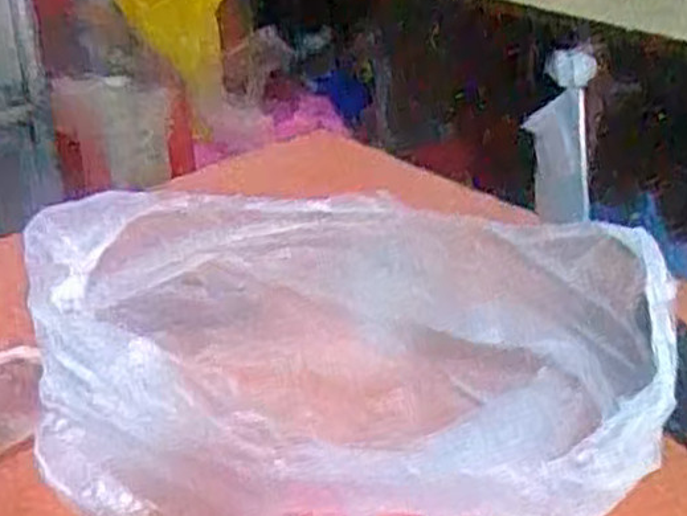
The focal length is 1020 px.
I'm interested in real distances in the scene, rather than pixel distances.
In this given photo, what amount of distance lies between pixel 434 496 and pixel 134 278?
0.583ft

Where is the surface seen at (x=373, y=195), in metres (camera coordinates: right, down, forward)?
(0.013, -0.027, 0.448)

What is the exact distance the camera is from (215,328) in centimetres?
52.1

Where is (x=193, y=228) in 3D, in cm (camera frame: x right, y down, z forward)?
(-6.8, -1.3, 46.9)

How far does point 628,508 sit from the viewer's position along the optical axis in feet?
1.438

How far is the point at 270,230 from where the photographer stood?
47.0 cm

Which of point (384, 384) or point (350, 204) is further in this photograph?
point (384, 384)

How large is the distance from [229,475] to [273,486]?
0.019m

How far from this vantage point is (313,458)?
414 millimetres

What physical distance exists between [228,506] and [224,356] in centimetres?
12.3

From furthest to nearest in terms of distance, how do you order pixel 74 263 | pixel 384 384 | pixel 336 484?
pixel 384 384
pixel 74 263
pixel 336 484

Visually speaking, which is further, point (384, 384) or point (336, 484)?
point (384, 384)

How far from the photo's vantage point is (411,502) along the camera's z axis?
0.418 metres

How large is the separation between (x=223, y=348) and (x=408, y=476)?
0.147 metres

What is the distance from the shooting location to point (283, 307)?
51.1cm

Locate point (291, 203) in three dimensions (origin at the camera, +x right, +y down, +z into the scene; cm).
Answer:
(-2.3, -2.4, 45.5)

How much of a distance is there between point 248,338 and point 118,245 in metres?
0.089

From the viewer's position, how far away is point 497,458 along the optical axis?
0.420 m

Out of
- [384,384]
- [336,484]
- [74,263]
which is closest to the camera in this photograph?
[336,484]

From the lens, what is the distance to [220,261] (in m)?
0.489

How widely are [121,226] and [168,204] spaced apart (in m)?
0.026

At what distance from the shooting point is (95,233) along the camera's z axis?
46.1 centimetres
